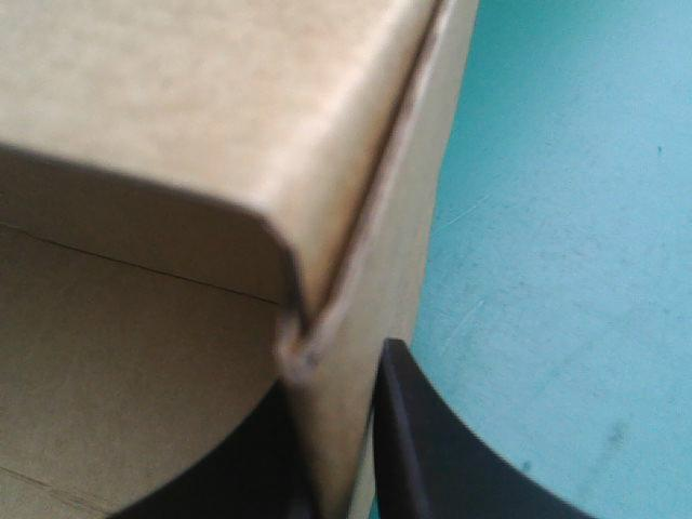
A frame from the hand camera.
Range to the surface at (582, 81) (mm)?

That's 306 millimeters.

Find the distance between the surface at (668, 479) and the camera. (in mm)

Estimated at 206 millimeters.

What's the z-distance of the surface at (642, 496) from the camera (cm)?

Looks like 20.4 centimeters.

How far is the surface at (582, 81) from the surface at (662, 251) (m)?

Approximately 0.110 meters.

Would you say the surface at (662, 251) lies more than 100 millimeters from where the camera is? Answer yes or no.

yes

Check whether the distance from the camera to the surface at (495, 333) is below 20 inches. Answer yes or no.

yes

